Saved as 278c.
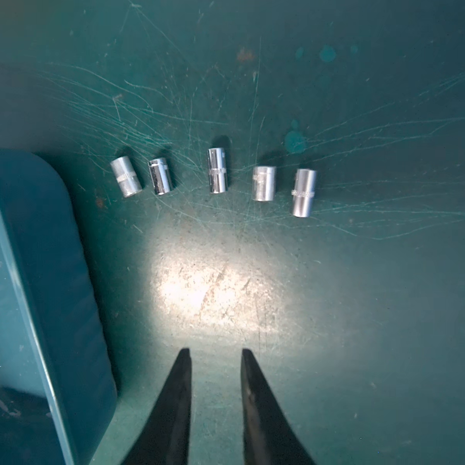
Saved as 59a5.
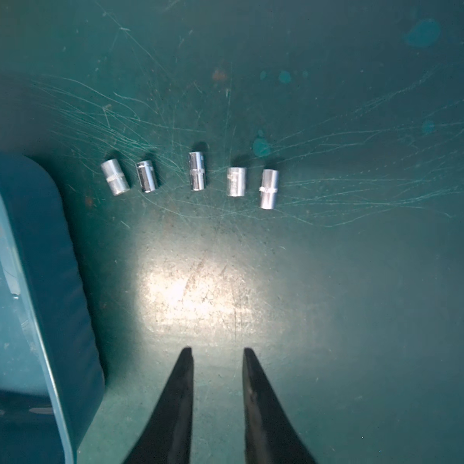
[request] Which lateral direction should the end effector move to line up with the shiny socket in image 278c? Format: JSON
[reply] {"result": "right"}
